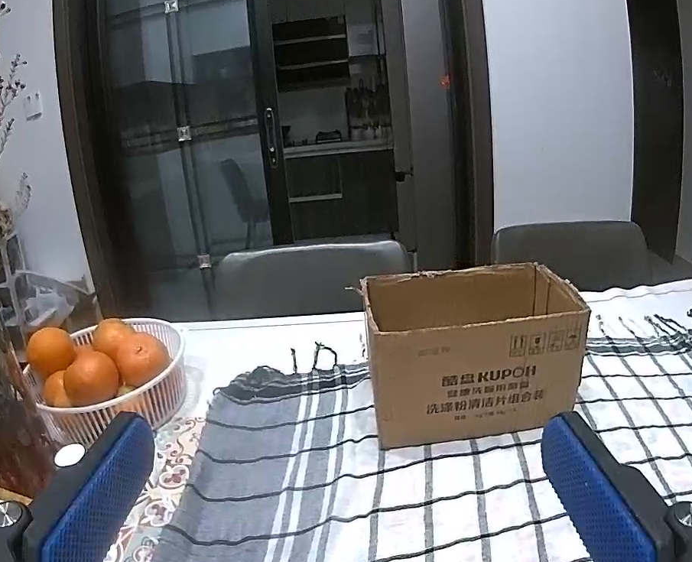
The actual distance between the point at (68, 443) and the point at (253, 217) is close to 134 centimetres.
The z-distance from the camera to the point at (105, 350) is 56 centimetres.
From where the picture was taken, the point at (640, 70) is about 270 centimetres away.
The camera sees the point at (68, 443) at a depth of 50 centimetres.
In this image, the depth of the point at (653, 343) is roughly 62 centimetres.
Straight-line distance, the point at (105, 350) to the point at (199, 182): 126 centimetres.
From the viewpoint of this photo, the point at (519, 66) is 142 centimetres away.
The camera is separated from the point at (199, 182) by 170 centimetres.
